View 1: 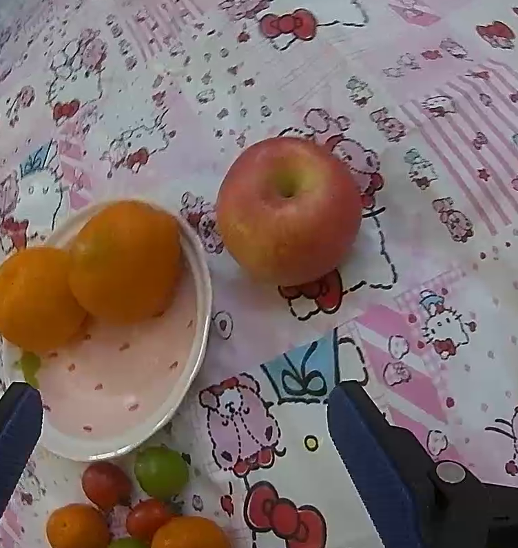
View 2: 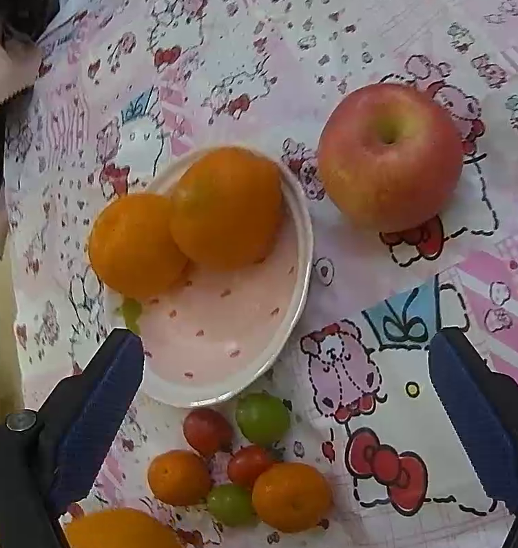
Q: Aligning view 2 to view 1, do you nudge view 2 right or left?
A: Left
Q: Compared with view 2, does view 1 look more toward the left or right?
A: Right
